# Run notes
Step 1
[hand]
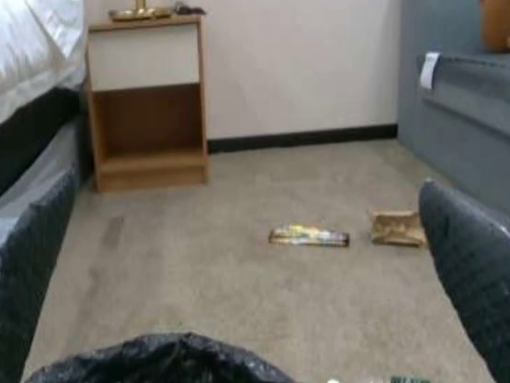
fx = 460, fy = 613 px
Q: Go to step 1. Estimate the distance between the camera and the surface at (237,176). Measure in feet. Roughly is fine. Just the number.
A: 6
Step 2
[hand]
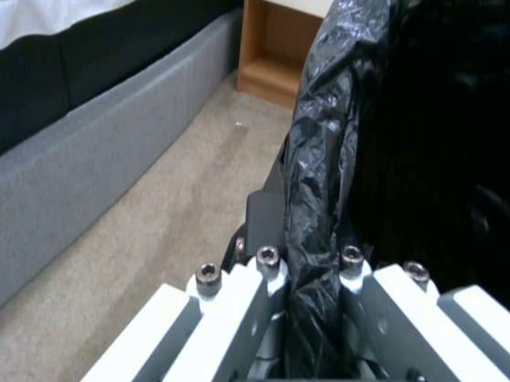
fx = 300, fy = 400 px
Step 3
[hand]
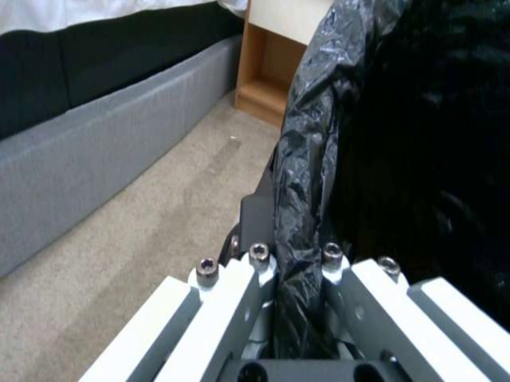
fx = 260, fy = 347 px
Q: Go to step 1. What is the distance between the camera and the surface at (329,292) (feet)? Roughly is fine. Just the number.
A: 3
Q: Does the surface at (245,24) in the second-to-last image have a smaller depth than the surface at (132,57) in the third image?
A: no
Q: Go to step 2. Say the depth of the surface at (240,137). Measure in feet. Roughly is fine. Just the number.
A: 3
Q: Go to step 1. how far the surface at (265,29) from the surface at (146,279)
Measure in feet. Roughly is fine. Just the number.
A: 4
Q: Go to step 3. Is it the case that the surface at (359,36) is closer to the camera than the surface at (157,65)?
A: yes
